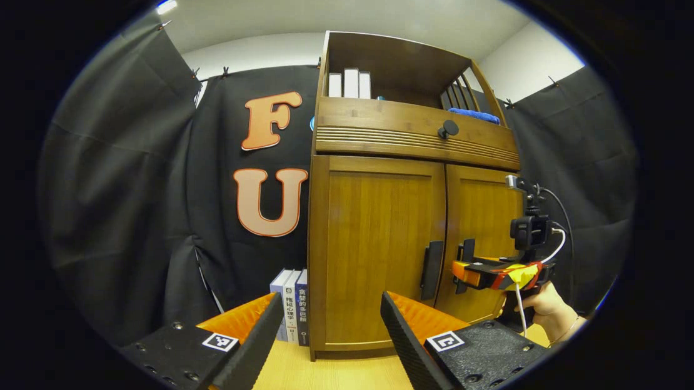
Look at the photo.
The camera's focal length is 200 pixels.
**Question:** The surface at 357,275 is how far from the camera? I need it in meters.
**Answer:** about 0.356 m

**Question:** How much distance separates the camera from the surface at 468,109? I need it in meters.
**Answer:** about 0.622 m

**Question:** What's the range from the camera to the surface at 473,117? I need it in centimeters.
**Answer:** about 41.9 cm

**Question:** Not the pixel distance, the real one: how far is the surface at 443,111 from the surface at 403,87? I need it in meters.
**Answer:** about 0.533 m

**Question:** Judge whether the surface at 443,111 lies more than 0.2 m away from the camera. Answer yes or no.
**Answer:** yes

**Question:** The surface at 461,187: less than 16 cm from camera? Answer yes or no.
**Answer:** no

